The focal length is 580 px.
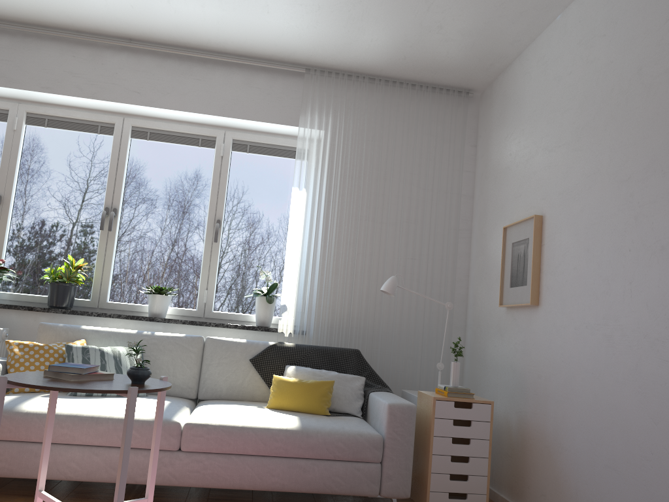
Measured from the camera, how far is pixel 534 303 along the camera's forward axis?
10.8ft

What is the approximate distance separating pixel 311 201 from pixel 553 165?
1.71m

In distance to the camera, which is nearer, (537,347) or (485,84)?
(537,347)

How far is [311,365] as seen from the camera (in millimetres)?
3795

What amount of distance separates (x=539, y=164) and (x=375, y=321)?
5.14ft

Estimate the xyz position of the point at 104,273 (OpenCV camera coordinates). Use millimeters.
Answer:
(-1687, 91, 4255)

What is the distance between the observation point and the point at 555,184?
3251 mm

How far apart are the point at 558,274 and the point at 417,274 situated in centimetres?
131

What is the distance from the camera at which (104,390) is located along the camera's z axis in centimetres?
203

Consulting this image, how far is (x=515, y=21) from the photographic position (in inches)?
139

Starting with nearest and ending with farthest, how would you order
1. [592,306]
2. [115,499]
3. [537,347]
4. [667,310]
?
1. [115,499]
2. [667,310]
3. [592,306]
4. [537,347]

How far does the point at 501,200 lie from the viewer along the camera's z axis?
397cm

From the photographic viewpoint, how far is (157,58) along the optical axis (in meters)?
4.26

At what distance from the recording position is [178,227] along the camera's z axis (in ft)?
14.5

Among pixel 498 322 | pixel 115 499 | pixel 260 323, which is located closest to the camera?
pixel 115 499

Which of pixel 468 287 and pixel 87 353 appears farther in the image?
pixel 468 287

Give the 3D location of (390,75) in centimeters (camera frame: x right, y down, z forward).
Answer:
(42, -141, 440)

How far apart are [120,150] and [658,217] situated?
142 inches

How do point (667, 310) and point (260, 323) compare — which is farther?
point (260, 323)

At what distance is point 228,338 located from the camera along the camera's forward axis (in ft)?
12.6

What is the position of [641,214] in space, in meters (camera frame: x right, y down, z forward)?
(1.32, -0.20, 2.49)

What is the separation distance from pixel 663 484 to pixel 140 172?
383 cm

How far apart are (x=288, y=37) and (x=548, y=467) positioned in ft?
10.2
